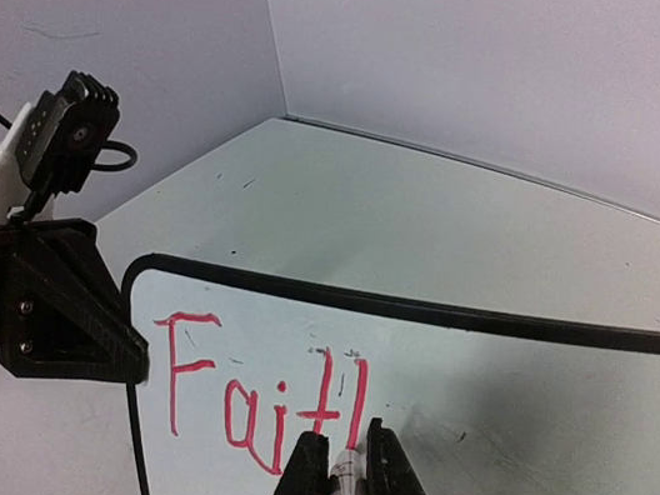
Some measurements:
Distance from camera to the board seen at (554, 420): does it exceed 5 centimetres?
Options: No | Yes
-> Yes
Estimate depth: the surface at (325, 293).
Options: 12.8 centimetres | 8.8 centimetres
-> 12.8 centimetres
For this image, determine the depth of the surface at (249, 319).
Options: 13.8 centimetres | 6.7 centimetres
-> 13.8 centimetres
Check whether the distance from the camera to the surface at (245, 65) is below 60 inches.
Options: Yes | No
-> Yes
